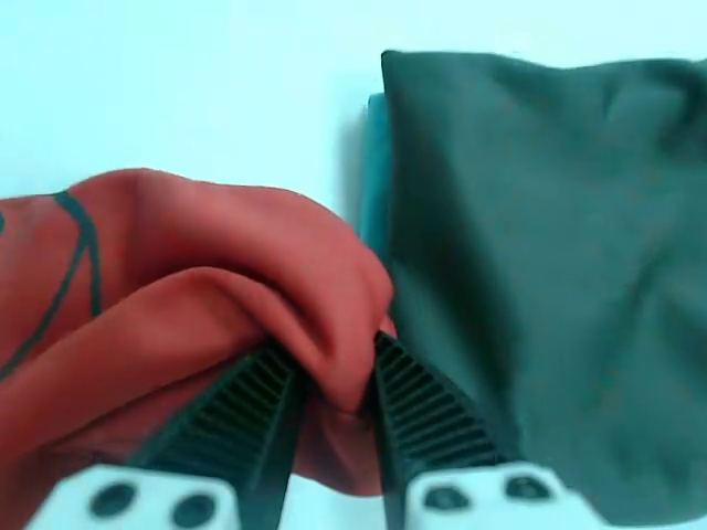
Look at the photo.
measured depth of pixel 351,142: 20.2 cm
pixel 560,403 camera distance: 13.2 cm
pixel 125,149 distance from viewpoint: 19.5 cm
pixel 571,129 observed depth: 16.2 cm
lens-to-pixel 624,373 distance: 14.0 cm
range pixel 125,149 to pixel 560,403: 17.8 cm
